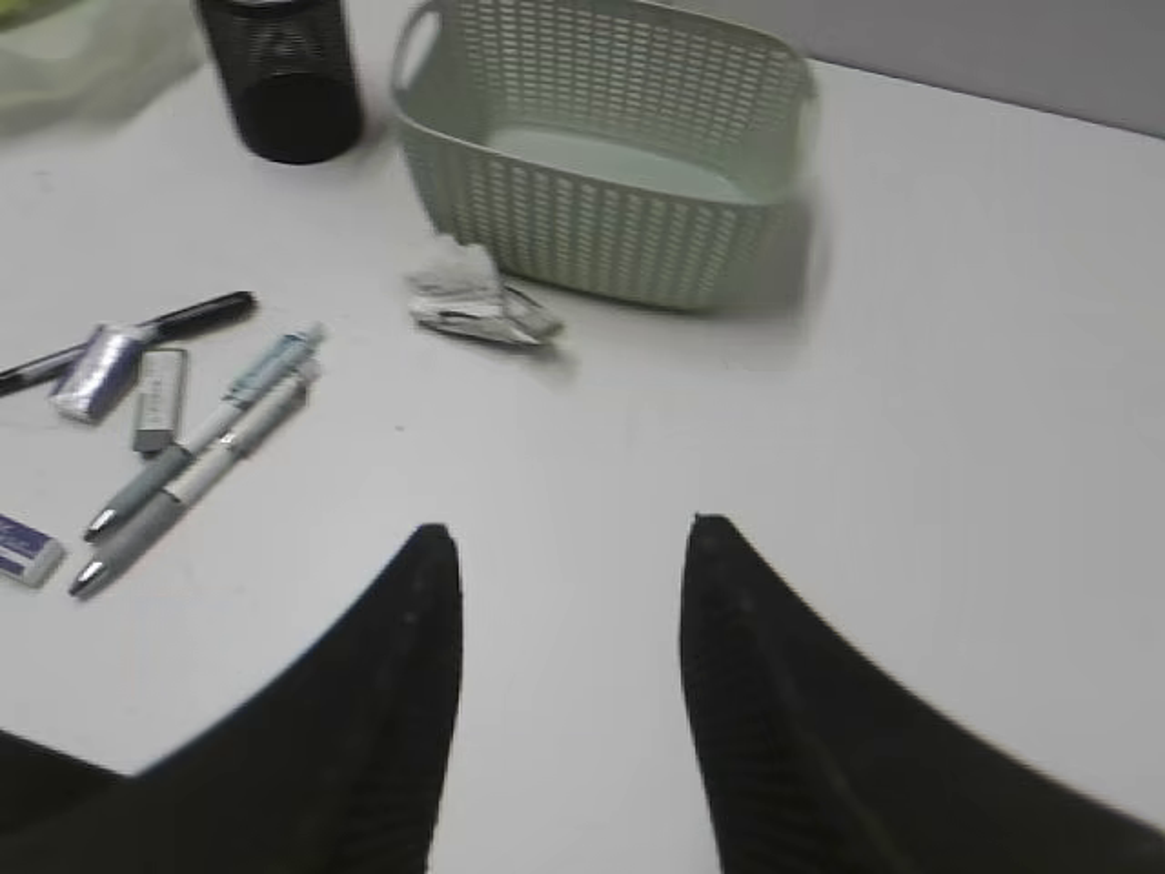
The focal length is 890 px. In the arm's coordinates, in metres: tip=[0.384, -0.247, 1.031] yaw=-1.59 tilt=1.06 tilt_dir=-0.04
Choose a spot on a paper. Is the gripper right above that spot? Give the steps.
Paper: pixel (477, 301)
Spot straight below the gripper: below the picture
Offset right in the picture ≈ -0.036 m
Offset up in the picture ≈ 0.257 m
Picture right, in the arm's axes = (cos(yaw), sin(yaw)) = (cos(-1.59), sin(-1.59)) = (-0.019, -1.000)
Picture up, in the arm's axes = (-sin(yaw), cos(yaw)) = (1.000, -0.019)
Move = offset right × picture right + offset up × picture up = -0.036 × (-0.019, -1.000) + 0.257 × (1.000, -0.019) = (0.258, 0.031) m
Target = tip + move = (0.384, -0.247) + (0.258, 0.031) = (0.642, -0.216) m
Length of the move = √(0.258² + 0.031²) = 0.260 m
Lined up (within 0.02 m)? 0.260 ≥ 0.02, so no
